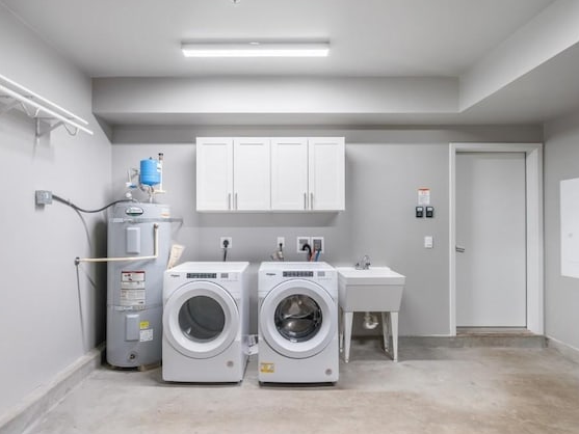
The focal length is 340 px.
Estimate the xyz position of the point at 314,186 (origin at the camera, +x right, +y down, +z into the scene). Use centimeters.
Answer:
(23, -29, 321)

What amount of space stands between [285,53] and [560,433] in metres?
3.11

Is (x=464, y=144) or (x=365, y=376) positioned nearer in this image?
(x=365, y=376)

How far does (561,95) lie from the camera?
2.85 m

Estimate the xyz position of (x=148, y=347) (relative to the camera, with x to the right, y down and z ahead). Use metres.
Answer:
(-1.23, 1.13, 2.87)

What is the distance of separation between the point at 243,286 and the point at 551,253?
10.1ft

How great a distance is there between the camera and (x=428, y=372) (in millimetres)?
2945

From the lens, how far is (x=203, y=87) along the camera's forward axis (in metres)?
3.10

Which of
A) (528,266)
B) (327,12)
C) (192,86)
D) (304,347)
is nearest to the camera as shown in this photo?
(327,12)

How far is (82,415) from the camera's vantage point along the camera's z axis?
2187 mm

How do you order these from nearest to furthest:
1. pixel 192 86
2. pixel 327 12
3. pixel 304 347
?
1. pixel 327 12
2. pixel 304 347
3. pixel 192 86

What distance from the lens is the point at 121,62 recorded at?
110 inches

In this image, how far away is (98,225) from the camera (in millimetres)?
3089

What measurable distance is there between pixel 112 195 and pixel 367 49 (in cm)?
275

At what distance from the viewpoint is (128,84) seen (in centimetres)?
307

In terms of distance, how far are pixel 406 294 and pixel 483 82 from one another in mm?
2063

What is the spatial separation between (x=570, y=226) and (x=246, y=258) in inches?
121

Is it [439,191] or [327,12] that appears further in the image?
[439,191]

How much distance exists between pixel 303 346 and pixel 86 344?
189 centimetres

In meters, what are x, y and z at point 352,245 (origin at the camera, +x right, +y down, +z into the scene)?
(0.65, 0.30, 3.57)

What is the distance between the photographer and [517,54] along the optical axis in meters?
2.50

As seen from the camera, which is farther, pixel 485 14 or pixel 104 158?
pixel 104 158

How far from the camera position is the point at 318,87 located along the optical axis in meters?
3.16
